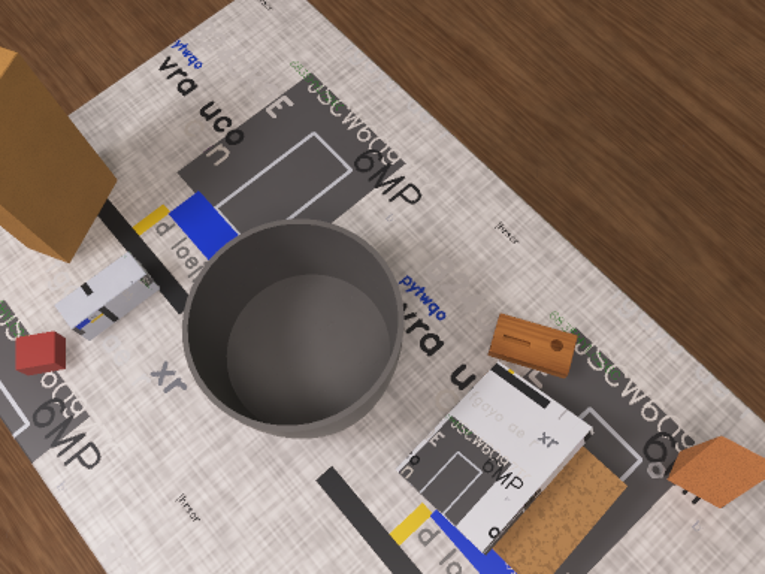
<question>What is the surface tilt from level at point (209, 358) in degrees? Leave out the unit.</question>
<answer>84</answer>
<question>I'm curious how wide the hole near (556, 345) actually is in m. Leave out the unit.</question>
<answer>0.011</answer>
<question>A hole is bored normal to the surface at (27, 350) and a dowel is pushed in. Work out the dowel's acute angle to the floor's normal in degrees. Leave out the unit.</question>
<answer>0</answer>
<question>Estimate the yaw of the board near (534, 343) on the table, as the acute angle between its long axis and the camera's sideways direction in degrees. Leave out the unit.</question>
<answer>18</answer>
